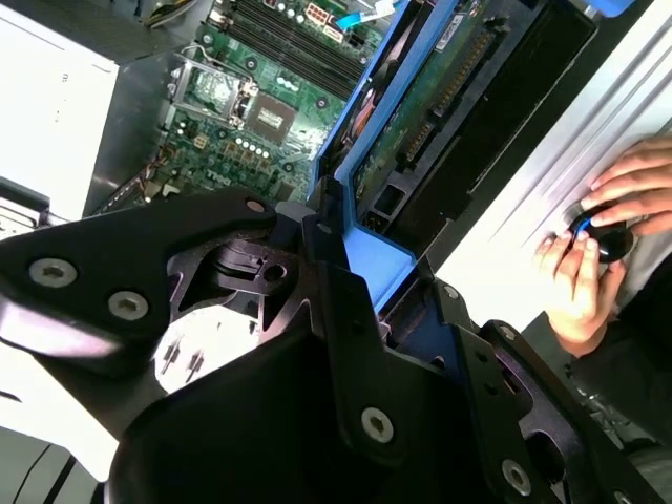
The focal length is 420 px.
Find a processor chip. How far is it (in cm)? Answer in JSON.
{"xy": [271, 116], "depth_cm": 40.9}
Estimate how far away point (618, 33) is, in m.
0.236
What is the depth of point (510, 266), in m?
0.526
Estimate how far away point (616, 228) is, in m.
0.441
